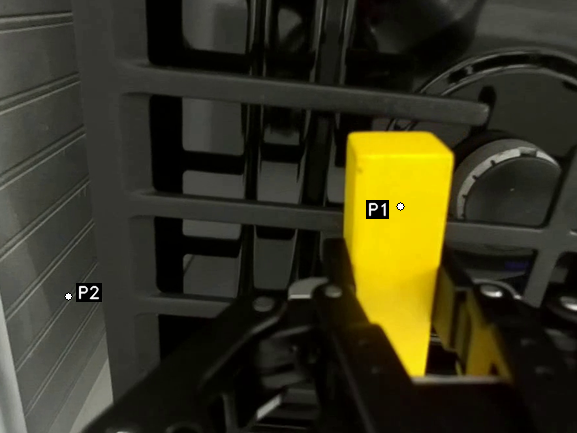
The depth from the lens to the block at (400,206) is 14.4 centimeters.
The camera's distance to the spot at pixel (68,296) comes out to 39.0 centimeters.
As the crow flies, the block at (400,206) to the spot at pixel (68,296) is 33.2 centimeters.
